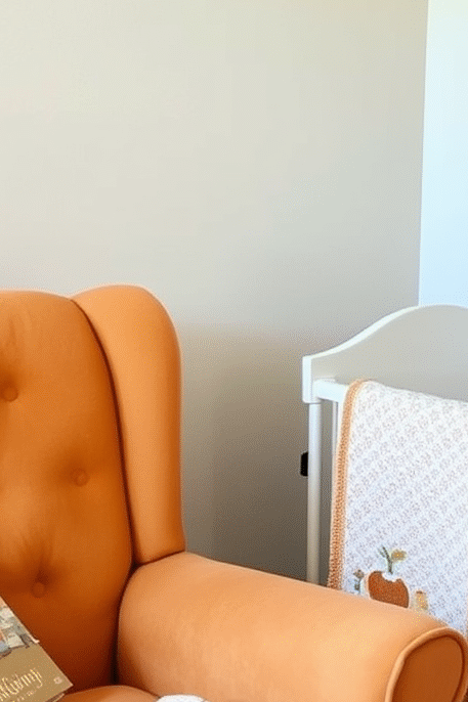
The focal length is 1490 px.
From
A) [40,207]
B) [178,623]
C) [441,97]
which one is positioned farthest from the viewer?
[441,97]

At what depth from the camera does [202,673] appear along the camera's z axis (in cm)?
222

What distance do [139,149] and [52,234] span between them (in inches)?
9.6

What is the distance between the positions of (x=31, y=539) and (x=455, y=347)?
99 cm

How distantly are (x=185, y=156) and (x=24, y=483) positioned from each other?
820mm

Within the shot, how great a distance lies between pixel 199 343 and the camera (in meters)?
2.94

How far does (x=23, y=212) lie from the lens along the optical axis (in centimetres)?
267

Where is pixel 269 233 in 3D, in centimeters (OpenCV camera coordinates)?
(7, -24, 302)

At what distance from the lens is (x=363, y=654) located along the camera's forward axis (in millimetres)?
2009

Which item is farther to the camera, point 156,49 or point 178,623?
point 156,49

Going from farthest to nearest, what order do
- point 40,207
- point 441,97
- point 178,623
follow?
point 441,97, point 40,207, point 178,623

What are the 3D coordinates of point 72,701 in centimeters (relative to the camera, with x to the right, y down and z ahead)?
(-25, 53, 226)

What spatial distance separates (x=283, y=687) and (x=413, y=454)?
0.51 m

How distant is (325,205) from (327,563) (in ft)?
2.44

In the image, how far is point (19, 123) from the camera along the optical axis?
2645 mm

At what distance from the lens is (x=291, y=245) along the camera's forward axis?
10.0 feet

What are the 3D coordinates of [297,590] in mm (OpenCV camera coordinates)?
(93, 353, 2201)

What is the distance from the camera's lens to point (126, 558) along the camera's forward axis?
2.44 meters

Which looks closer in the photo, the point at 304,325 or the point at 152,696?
the point at 152,696

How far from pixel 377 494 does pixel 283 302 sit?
670 mm

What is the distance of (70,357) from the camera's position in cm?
241

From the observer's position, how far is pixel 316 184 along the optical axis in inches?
121

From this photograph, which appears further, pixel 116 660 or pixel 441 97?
pixel 441 97
